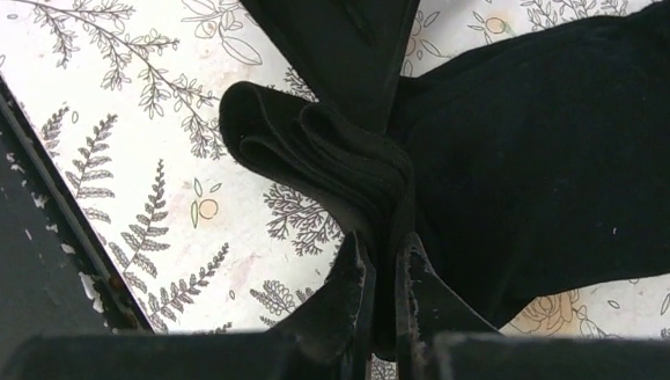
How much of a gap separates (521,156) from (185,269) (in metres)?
0.131

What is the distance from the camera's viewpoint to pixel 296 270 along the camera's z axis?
184mm

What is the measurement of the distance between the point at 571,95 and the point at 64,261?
0.201 m

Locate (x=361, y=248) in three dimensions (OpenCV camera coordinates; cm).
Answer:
(0.7, 1.5, 13.0)

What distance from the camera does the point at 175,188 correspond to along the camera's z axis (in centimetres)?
19.7

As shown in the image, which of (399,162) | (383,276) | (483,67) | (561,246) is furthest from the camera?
(483,67)

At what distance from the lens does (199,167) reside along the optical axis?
19.8 centimetres

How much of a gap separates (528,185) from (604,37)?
0.075m

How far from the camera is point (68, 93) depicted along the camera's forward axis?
0.212 metres

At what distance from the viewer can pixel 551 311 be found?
0.562ft

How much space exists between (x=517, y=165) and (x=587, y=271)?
0.151 feet

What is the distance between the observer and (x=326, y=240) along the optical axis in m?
0.186

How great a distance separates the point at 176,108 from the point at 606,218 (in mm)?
172

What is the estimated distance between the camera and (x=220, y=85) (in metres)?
0.208

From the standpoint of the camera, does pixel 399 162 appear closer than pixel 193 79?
Yes

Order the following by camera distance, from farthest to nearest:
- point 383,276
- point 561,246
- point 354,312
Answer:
1. point 561,246
2. point 383,276
3. point 354,312

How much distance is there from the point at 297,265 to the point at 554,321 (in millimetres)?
94

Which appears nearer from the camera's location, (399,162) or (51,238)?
(399,162)

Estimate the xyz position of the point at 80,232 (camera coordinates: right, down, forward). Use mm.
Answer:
(-93, 16, 194)

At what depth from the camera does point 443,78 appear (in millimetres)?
198

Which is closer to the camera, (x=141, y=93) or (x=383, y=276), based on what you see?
(x=383, y=276)

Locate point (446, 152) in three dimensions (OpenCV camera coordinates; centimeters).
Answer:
(4.2, -1.4, 18.7)

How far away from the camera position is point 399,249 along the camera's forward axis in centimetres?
12.8
